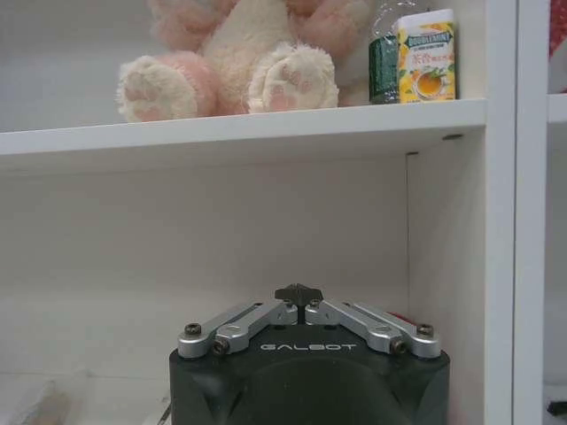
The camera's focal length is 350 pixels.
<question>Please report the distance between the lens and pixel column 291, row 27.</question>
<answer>Depth: 36.5 cm.</answer>
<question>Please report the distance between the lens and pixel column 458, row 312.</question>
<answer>Depth: 29.1 cm.</answer>
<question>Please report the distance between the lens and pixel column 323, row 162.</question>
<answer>Depth: 48.1 cm.</answer>
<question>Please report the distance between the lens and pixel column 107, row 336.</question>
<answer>Depth: 55.0 cm.</answer>
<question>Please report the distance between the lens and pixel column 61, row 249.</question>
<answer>Depth: 55.1 cm.</answer>
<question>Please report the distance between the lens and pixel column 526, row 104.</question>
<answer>Depth: 22.7 cm.</answer>
